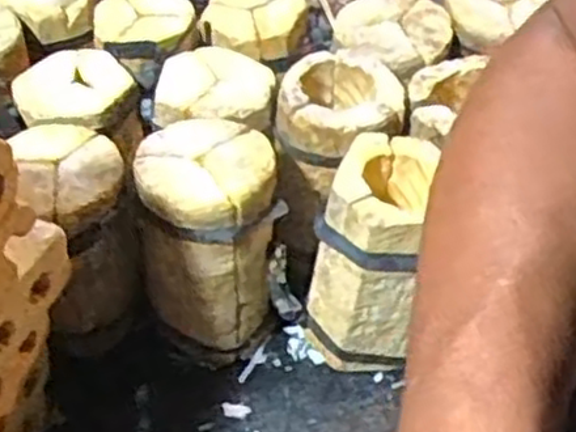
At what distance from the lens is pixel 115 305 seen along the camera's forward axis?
61.7 centimetres

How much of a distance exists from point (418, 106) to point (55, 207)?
257 mm

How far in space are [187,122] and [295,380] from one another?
20.0 centimetres

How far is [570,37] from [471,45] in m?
0.332

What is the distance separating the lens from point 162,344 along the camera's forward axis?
65.6cm

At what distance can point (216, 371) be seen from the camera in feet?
2.125

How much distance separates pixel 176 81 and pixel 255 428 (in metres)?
0.250

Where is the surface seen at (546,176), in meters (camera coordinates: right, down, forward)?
(0.096, -0.015, 0.343)

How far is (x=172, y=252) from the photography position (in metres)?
0.582

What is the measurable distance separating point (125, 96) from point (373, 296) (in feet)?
0.743

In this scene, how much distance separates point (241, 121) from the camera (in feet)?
2.027

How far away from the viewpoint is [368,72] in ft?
2.132

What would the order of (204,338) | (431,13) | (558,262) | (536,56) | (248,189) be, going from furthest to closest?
(431,13)
(204,338)
(248,189)
(536,56)
(558,262)

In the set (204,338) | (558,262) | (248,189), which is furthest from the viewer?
(204,338)

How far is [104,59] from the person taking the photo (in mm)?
656

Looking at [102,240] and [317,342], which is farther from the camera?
[317,342]

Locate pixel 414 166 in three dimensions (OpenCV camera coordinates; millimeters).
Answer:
(84, -33, 604)

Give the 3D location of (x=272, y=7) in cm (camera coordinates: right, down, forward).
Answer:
(-1.2, -16.6, 71.2)

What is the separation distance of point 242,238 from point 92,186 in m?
0.102

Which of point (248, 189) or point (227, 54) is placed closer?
point (248, 189)

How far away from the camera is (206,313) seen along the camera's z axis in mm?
610

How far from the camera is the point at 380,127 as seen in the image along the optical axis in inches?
23.99

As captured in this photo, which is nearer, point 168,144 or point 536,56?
point 536,56
